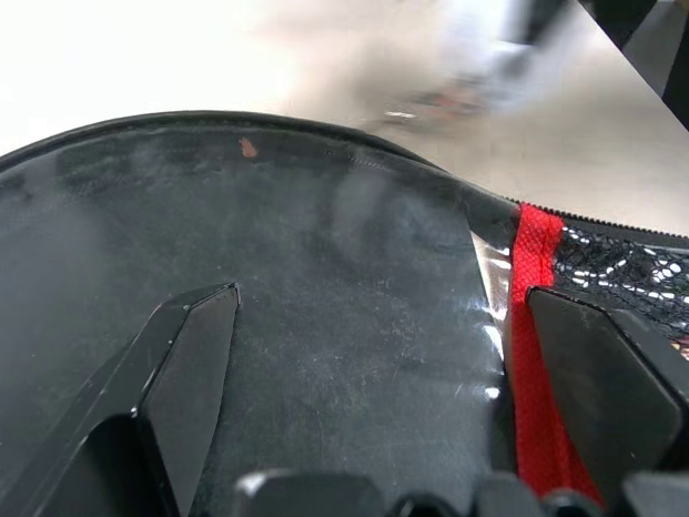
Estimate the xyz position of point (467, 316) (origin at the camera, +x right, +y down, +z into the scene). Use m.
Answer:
(0.031, 0.015, 0.109)

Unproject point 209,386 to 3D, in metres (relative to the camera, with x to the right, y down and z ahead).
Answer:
(-0.025, 0.023, 0.079)

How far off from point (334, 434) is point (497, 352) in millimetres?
43

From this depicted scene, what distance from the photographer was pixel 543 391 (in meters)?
0.094

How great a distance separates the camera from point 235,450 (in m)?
0.092

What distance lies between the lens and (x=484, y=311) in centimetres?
11.0

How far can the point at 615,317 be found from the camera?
7.4cm

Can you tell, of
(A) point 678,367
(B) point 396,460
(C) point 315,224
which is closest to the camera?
(A) point 678,367

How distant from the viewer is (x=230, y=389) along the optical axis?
0.328ft

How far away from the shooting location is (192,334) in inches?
2.97

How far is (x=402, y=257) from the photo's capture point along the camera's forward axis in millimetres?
120

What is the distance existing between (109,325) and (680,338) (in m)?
0.135

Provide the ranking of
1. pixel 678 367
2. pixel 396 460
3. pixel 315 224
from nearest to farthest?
pixel 678 367, pixel 396 460, pixel 315 224

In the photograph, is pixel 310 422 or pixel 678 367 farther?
pixel 310 422

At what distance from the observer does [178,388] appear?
6.9 cm

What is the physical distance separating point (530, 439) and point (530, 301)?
3.1 cm

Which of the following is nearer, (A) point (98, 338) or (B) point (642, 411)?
(B) point (642, 411)

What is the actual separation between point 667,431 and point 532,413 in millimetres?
34

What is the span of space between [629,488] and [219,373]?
6.7 cm

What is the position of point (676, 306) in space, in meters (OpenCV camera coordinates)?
(0.080, 0.012, 0.103)

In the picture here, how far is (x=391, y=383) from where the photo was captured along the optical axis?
98 millimetres

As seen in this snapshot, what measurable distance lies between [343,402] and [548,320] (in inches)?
1.87

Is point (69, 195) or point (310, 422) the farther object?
point (69, 195)
